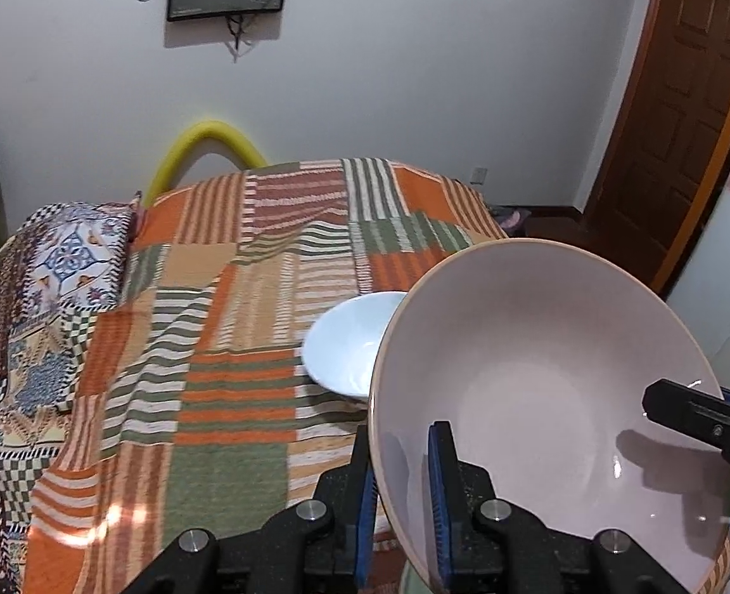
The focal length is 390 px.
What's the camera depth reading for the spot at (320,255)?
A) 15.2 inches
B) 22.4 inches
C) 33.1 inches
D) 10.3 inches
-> B
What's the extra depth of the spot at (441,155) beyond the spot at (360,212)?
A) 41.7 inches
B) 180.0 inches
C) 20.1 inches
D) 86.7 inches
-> A
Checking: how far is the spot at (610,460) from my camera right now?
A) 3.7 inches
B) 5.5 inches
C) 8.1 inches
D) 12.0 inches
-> B
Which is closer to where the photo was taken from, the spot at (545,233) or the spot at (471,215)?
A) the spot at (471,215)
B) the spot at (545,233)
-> A
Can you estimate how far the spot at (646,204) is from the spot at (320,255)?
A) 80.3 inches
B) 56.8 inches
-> A
